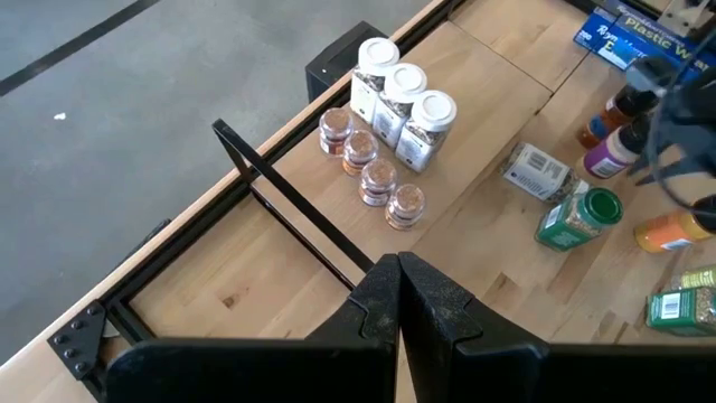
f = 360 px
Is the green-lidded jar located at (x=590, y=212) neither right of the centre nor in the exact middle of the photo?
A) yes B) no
B)
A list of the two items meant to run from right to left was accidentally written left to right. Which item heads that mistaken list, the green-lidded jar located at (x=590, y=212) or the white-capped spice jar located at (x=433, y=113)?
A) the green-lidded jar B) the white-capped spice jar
B)
